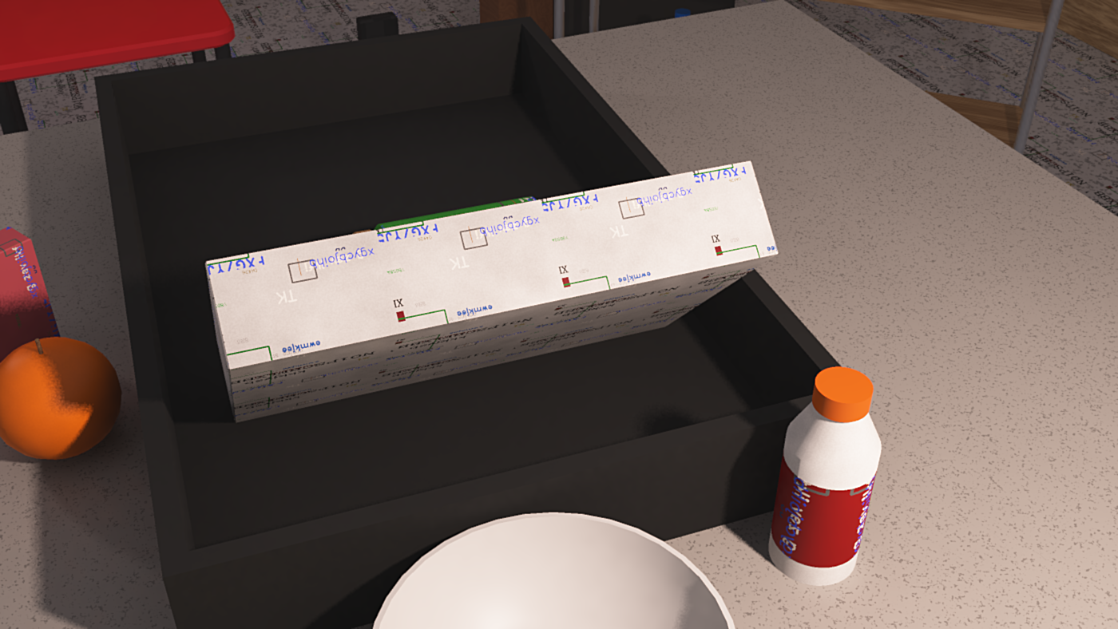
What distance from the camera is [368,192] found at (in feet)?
3.36

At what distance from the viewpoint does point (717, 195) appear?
68.5cm

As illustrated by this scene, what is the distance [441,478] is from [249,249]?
0.31m

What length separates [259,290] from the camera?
610 millimetres

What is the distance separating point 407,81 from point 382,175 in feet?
0.42

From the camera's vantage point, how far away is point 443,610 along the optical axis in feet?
2.06

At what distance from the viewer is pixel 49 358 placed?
730 mm

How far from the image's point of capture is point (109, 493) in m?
0.74

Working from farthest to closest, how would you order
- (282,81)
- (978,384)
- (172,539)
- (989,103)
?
(989,103), (282,81), (978,384), (172,539)

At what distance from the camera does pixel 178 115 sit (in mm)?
1071

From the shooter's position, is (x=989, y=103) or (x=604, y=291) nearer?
(x=604, y=291)

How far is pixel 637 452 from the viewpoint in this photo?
0.66 meters

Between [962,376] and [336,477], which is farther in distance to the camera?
[962,376]

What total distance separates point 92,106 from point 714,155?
2.25 metres

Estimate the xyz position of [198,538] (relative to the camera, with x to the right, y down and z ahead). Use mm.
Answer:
(-212, 132, 705)

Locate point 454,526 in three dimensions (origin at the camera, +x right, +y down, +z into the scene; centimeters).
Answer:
(-5.6, 11.3, 63.9)

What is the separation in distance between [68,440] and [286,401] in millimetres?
131
